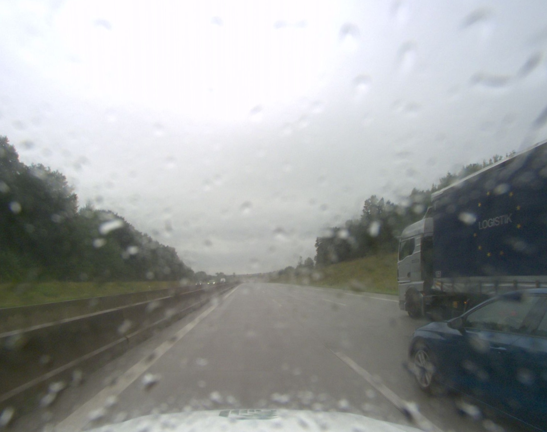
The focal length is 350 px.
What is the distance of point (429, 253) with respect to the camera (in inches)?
461

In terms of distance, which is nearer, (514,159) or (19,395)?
(19,395)

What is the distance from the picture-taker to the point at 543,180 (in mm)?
7678

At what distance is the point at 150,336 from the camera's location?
846cm

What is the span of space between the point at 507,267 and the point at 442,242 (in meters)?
3.38

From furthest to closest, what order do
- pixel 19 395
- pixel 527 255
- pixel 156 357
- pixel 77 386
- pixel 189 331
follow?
1. pixel 189 331
2. pixel 527 255
3. pixel 156 357
4. pixel 77 386
5. pixel 19 395

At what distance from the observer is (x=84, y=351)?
530cm

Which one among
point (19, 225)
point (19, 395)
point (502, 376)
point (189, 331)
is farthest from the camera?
point (19, 225)

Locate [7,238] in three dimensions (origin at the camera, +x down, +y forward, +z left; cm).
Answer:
(426, 6285, 5094)

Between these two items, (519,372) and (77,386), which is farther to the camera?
(77,386)

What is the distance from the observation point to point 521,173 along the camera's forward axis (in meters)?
8.31

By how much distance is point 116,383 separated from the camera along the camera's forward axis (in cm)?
470

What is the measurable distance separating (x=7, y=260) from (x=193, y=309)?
5269cm

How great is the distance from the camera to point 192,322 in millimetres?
11785

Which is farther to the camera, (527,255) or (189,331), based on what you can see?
(189,331)

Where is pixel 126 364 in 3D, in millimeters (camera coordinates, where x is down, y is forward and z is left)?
(2584, 5686, 2620)

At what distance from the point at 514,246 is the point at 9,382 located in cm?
950

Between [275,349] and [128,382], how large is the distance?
127 inches

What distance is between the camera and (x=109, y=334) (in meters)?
6.34

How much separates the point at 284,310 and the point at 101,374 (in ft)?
35.9

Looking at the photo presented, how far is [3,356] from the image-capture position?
3.44 metres

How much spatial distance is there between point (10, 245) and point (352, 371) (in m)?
78.5

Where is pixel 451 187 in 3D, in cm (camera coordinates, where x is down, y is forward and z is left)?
(-70, 1081, -497)
